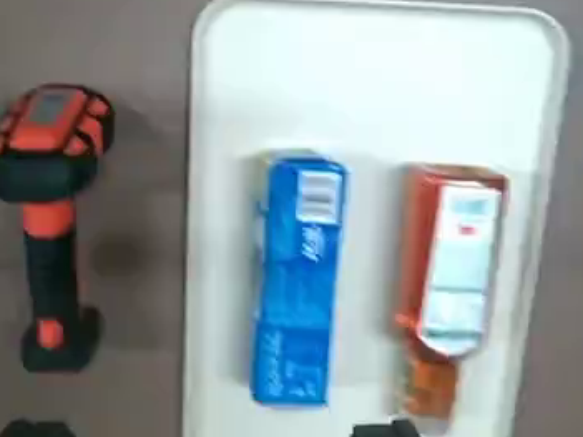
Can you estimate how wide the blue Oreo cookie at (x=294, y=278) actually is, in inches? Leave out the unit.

2.1

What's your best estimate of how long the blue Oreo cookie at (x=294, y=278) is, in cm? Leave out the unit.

18.3

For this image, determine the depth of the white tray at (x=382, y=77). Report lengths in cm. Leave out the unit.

46.5

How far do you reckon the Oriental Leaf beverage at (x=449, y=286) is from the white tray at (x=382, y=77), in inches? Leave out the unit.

6.2

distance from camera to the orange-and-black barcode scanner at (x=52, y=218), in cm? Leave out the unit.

40.4

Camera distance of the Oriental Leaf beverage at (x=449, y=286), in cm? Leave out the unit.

44.0

